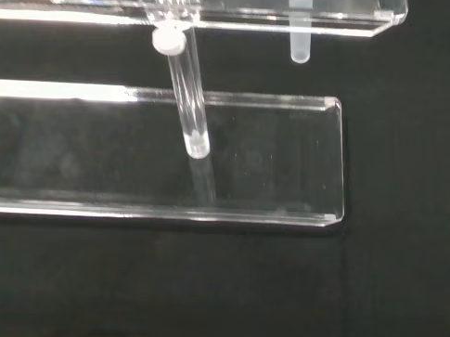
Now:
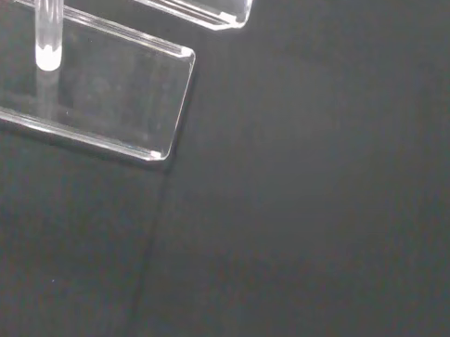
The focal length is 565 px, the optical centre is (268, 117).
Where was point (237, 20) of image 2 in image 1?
[397, 14]
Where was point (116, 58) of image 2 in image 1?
[261, 128]
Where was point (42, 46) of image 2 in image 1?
[189, 133]
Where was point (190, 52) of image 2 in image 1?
[334, 101]
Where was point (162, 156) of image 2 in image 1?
[338, 217]
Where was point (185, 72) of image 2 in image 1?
[334, 124]
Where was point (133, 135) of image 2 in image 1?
[300, 202]
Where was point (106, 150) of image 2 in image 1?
[277, 226]
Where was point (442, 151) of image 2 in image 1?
out of view
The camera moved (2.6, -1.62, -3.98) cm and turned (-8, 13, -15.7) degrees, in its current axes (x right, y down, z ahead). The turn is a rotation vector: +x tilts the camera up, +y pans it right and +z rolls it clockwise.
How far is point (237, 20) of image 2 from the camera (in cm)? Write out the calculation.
In image 1: (397, 14)
Lens distortion: small
Without the rotation = (397, 14) rotated by (8, -13, 15.7) degrees = (304, -43)
Parallax in x = 304 - 237 = 67 px
Pixels from centre = 304 - 268 = 36 px
Depth = (focal length × move right - pixels from centre × move ahead) / parallax = (565 × 2.6 - 36 × (-3.98)) / 67 = (1469 - (-143.28)) / 67 = 1612.28 / 67 = 24.1 cm
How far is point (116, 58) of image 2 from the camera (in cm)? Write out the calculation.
In image 1: (261, 128)
Lens distortion: small
Without the rotation = (261, 128) rotated by (8, -13, 15.7) degrees = (139, 28)
Parallax in y = 28 - 58 = -30 px
Pixels from centre = 28 - 117 = -89 px
Depth = (focal length × move down - pixels from centre × move ahead) / parallax = (565 × (-1.62) - (-89) × (-3.98)) / (-30) = (-915.3 - 354.22) / (-30) = -1269.52 / (-30) = 42.3 cm
